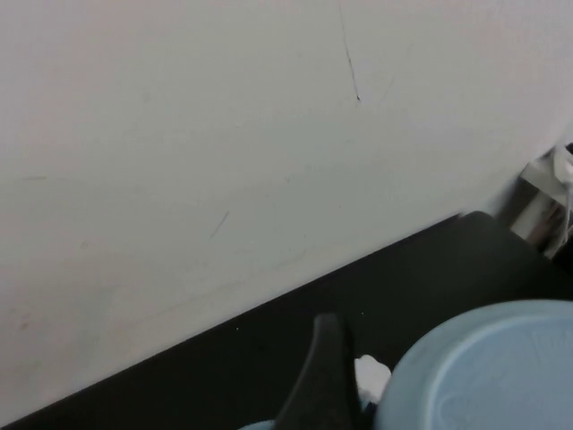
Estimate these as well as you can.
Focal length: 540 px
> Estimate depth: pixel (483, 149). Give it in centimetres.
74.2 centimetres
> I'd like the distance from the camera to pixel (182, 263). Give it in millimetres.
460 millimetres
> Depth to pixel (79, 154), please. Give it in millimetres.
312 millimetres
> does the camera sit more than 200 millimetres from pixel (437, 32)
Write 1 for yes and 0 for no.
1
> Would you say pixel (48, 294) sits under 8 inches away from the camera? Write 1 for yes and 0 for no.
0
